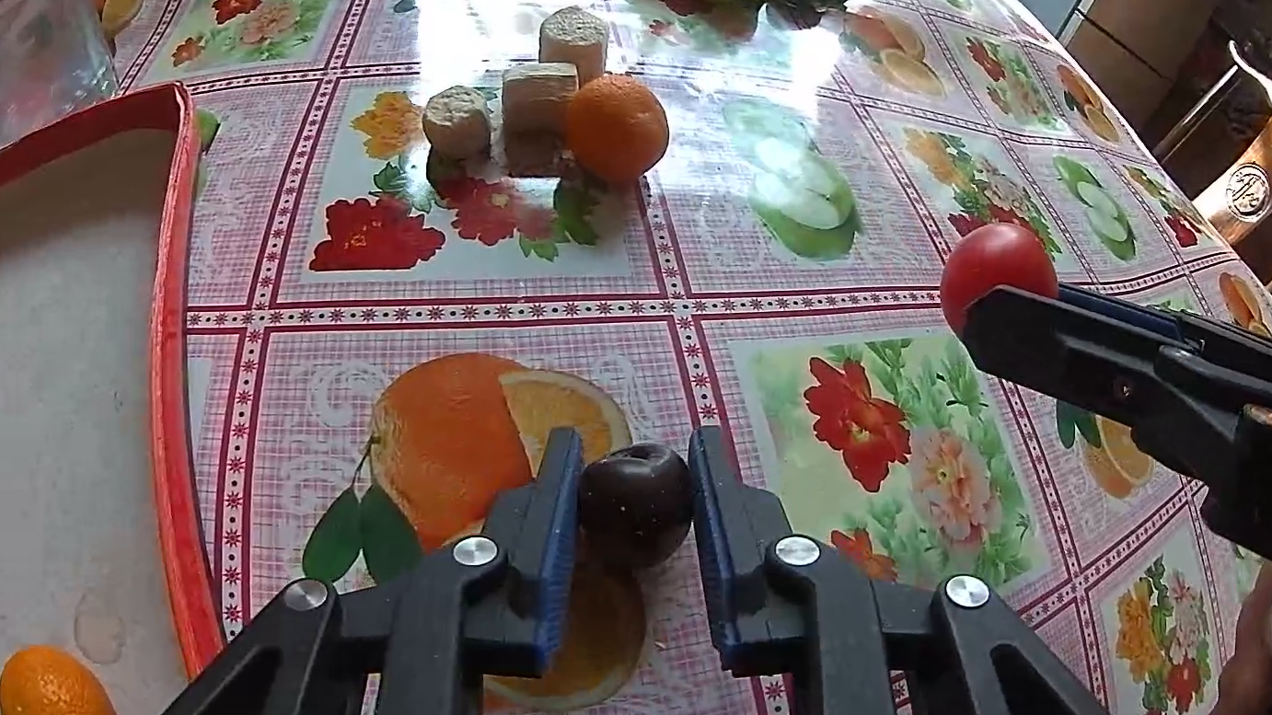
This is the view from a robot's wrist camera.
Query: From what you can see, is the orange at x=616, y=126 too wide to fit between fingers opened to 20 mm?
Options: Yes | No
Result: Yes
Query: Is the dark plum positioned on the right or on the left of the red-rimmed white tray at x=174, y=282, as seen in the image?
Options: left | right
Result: right
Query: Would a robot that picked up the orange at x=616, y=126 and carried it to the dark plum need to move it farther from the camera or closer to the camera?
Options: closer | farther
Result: closer
